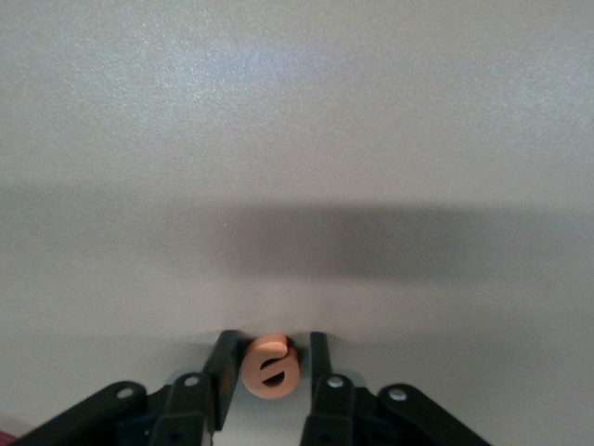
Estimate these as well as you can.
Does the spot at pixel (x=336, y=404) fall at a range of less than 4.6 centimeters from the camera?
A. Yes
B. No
B.
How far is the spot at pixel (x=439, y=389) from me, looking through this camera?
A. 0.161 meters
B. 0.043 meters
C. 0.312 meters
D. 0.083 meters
A.
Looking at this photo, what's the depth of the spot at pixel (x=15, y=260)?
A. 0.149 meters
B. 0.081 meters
A.
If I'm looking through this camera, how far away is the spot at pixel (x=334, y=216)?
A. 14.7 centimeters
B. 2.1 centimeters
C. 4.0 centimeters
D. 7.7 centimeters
A.
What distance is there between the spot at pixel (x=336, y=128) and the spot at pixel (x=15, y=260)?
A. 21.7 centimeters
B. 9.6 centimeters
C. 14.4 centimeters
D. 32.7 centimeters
C.
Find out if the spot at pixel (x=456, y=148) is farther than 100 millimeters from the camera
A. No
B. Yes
B.
